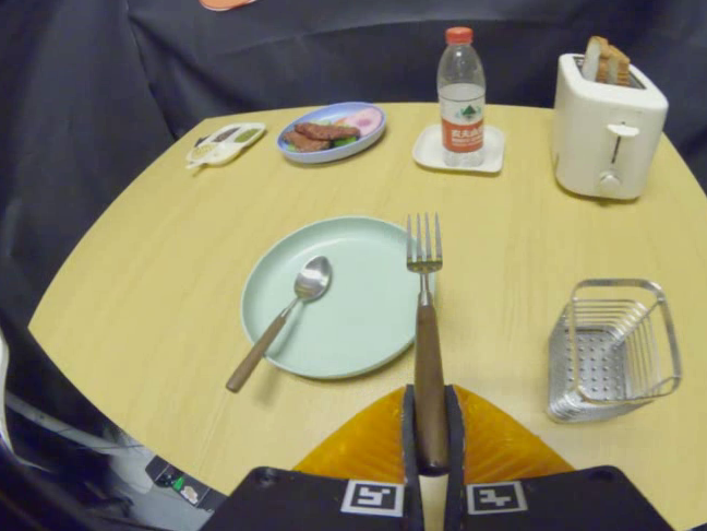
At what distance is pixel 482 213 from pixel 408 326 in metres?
0.194

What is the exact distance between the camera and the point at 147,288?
457 millimetres

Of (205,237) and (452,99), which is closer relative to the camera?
(452,99)

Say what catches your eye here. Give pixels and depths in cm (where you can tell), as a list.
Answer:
- pale wooden desk [164,273]: 47.0 cm
- spoon [282,319]: 33.7 cm
- small white tray [225,143]: 68.6 cm
- wire cutlery holder [613,347]
- light green plate [335,295]: 37.1 cm
- white toaster [606,126]: 28.1 cm

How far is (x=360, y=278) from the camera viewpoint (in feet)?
1.241

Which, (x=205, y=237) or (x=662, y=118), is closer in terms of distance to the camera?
(x=662, y=118)

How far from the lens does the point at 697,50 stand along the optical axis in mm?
319

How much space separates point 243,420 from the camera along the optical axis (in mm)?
297

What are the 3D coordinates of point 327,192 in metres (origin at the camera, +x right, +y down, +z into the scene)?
(-0.040, -0.120, 0.507)

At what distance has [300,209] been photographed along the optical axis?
493 mm

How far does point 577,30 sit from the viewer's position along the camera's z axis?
1.492ft

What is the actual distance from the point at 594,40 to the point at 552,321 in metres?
0.432

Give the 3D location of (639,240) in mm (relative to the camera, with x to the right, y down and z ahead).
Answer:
(331, -27, 311)

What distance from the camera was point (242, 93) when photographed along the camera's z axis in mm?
871

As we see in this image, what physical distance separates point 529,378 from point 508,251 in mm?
165

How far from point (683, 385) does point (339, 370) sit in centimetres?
32.1

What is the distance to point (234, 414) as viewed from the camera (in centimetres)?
30.3

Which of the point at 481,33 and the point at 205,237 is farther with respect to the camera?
the point at 481,33
